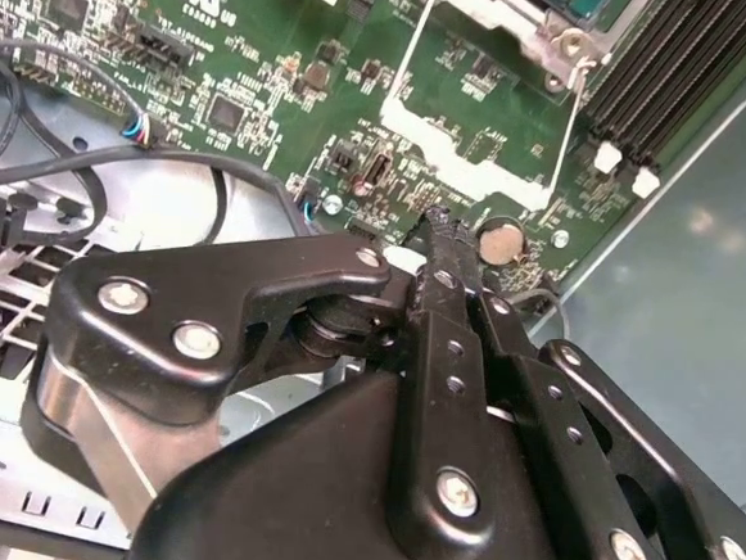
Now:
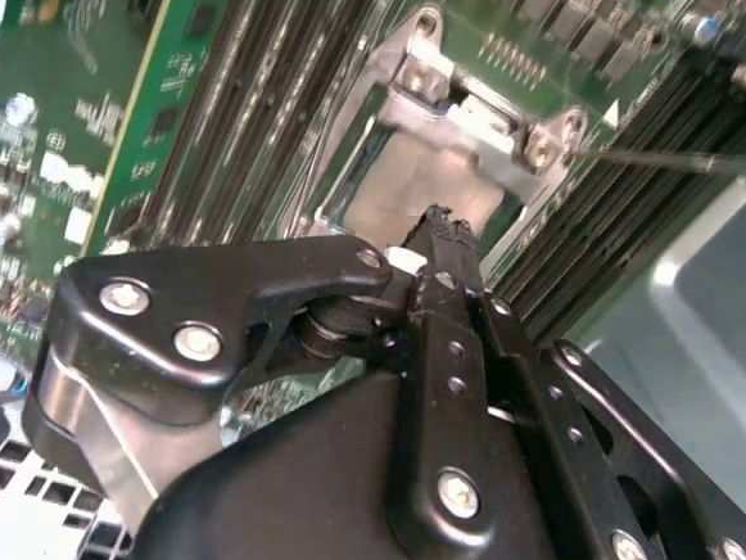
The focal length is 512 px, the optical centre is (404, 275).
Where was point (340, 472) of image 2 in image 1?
on the gripper
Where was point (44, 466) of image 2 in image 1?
hidden
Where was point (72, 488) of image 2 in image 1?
hidden
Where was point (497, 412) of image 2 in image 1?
on the gripper
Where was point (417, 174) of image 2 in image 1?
out of view
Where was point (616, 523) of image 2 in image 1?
on the gripper
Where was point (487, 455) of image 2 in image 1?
on the gripper
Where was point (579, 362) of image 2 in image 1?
on the gripper
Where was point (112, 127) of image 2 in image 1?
out of view
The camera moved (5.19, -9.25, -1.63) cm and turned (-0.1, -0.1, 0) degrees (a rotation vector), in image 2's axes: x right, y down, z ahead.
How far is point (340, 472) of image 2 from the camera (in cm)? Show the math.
Match in image 1: it moves with the camera, so can't triangulate
Estimated depth ~ 6.5 cm
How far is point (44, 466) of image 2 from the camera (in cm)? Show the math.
Match in image 1: hidden, so can't triangulate
Estimated depth ~ 23.8 cm
